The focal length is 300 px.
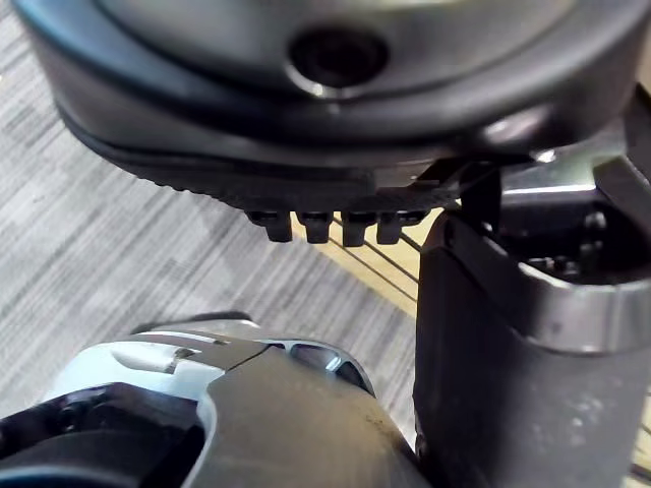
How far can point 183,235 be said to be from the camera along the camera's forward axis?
589mm

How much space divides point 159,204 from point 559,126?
656mm

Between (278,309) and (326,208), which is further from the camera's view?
(278,309)

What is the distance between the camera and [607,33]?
3.4 centimetres

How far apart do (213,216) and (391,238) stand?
0.56 m

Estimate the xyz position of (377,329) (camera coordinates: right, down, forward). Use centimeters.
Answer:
(9.5, 16.5, 72.2)

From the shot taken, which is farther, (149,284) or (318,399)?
(149,284)

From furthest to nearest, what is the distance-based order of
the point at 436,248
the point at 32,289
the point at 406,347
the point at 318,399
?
1. the point at 406,347
2. the point at 32,289
3. the point at 318,399
4. the point at 436,248

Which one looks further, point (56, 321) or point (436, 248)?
point (56, 321)

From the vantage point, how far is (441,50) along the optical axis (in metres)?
0.04

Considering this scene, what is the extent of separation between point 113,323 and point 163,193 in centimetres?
25.4

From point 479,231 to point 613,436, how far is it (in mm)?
37

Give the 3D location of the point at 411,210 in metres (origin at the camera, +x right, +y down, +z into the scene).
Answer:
(0.021, -0.014, 0.088)

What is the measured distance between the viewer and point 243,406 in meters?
0.07

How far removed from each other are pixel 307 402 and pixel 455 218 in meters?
0.06

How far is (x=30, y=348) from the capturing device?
513mm

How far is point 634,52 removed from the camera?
0.116 feet

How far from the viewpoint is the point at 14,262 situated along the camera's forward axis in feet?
1.67

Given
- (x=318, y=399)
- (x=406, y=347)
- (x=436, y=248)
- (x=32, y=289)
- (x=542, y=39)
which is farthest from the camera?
(x=406, y=347)

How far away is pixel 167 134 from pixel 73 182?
26.37 inches

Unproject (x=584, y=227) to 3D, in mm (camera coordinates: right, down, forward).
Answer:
(41, -6, 50)

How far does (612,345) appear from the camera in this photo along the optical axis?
1.66 inches

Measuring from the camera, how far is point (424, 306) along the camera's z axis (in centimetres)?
6.9
